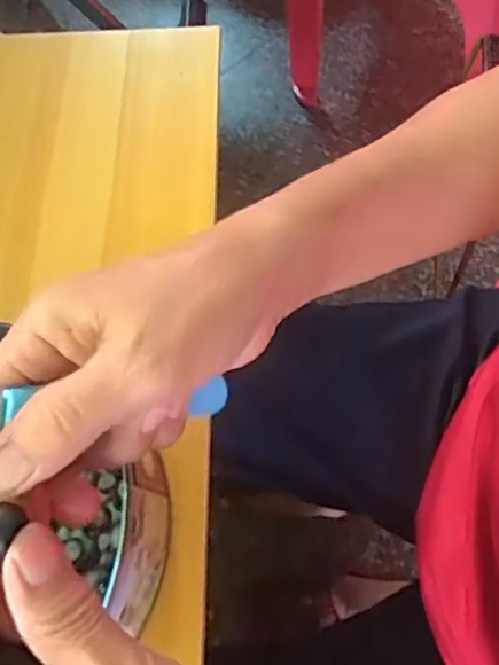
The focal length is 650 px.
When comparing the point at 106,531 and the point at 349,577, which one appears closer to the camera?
the point at 106,531

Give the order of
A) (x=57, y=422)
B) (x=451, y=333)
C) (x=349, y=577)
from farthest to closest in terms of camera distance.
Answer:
(x=349, y=577) > (x=451, y=333) > (x=57, y=422)

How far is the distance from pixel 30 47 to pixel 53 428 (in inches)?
15.54

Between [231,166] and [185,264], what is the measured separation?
0.87m

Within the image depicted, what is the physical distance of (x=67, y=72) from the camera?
49.1 centimetres

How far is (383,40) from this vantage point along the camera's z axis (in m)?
1.12

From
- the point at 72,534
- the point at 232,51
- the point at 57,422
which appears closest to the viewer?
the point at 57,422

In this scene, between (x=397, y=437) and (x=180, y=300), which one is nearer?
(x=180, y=300)

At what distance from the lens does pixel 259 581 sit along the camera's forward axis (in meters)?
0.89

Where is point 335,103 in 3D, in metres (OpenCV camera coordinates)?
(0.151, -0.403, 1.074)

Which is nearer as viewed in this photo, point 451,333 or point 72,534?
point 72,534

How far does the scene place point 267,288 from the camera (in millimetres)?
252

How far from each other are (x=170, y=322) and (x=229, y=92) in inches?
38.86

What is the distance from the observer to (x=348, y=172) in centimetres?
26.5

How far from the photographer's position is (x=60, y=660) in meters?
0.22

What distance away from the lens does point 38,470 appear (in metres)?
0.22

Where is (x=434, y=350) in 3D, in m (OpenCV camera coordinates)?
(0.142, 0.011, 0.490)

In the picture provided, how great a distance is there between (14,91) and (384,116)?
2.393 ft

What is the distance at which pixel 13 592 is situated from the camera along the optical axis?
22.2 cm

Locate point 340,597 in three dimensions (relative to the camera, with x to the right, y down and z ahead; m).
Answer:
(0.109, 0.298, 0.804)

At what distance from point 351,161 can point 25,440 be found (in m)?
0.17

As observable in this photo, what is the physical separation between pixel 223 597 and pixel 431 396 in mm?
507

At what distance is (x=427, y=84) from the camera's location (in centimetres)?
108.9
